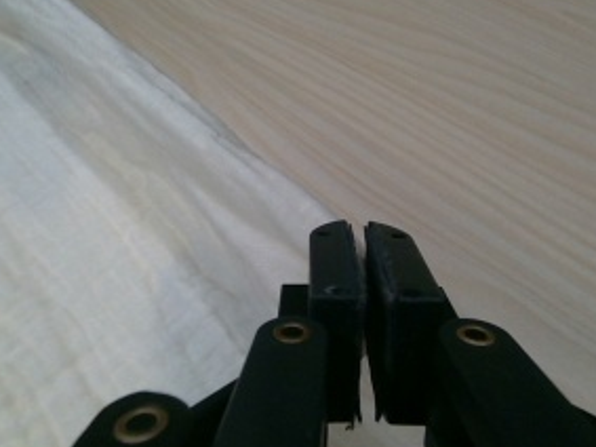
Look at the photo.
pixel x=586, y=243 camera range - 16.2cm.
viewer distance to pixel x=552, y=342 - 14.4cm.
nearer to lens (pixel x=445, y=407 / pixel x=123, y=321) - Pixel x=445, y=407.
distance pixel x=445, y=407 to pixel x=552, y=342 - 10.0cm.
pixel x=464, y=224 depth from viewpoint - 17.0cm.
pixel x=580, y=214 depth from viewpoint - 16.9cm.
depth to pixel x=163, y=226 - 17.6cm.
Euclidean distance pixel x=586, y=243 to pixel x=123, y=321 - 16.6cm.
